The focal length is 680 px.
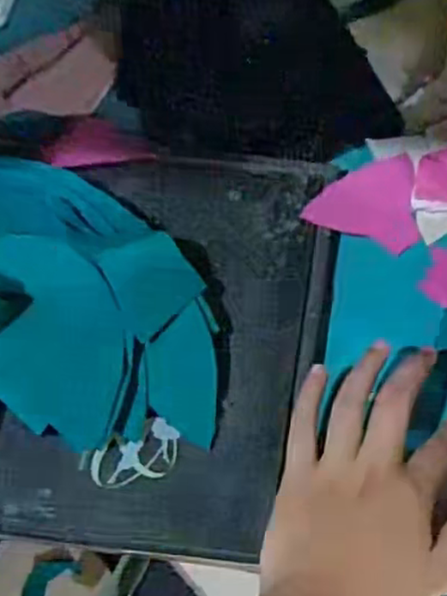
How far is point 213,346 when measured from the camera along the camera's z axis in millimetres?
359

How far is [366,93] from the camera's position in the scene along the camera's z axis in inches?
18.99

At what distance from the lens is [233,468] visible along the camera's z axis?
329 millimetres

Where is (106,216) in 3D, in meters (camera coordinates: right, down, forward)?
(-0.063, -0.041, 0.402)

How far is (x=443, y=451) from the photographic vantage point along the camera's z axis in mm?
317

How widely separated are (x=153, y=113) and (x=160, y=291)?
0.164 m

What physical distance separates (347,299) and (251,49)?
0.672 ft

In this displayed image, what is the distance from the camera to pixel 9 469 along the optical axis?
34.1 cm

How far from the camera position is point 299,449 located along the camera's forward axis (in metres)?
0.317

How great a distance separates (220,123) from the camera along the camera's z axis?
47.3 centimetres

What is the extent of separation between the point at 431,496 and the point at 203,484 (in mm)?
111

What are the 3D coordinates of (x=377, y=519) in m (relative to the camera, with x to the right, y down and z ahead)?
(0.069, 0.098, 0.285)

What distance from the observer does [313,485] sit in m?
0.301

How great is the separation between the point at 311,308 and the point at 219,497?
12.2cm

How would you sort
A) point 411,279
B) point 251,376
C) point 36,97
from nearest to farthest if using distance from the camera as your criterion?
point 251,376
point 411,279
point 36,97

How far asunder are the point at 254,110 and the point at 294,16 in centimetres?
7.9

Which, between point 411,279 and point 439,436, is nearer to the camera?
point 439,436

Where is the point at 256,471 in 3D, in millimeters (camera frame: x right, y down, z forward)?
(16, 86, 328)

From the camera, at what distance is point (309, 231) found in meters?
0.410

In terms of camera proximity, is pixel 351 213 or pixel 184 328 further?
pixel 351 213

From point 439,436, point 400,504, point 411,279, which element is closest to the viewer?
point 400,504

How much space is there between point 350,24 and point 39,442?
0.350 metres

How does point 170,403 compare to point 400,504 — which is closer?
point 400,504
